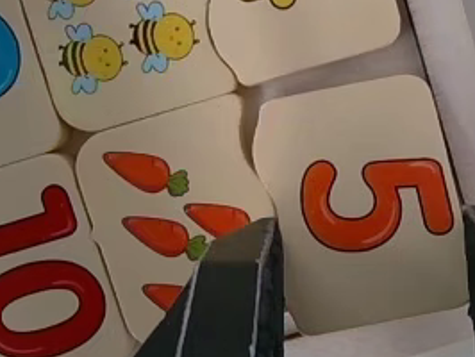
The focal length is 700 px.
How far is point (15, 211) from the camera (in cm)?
11.0
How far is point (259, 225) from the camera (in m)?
0.10
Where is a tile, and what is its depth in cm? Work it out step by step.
Location: (350, 159)
Opposite edges: (337, 87), (385, 320)
Size in pixels = sqrt((385 - 337)^2 + (320 - 87)^2) = 238 px
Real size ≈ 3.5 cm
Distance from the camera = focal length * real size / size in pixels = 700 * 3.5 / 238 = 10.3 cm
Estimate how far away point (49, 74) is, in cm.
10.7
